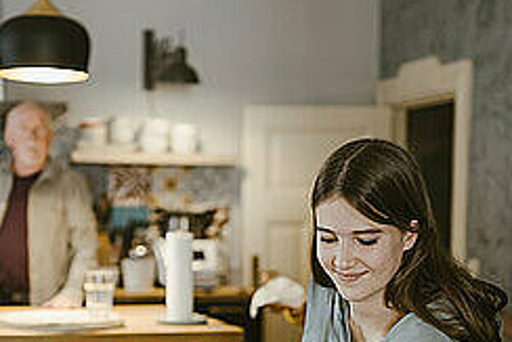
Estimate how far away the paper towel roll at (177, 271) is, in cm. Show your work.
Opposite edges: (178, 230), (180, 324)
Physical size ~ 32.8 cm
Apparent size = sqrt((180 - 178)**2 + (324 - 230)**2) = 94 px
Focal length ~ 1180 px
Depth = focal length * physical size / apparent size = 1180 * 32.8 / 94 = 411.7 cm
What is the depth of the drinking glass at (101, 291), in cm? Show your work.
Opposite edges: (100, 267), (98, 319)
Physical size ~ 18.0 cm
Apparent size = sqrt((100 - 98)**2 + (319 - 267)**2) = 52 px
Depth = focal length * physical size / apparent size = 1180 * 18.0 / 52 = 408.5 cm
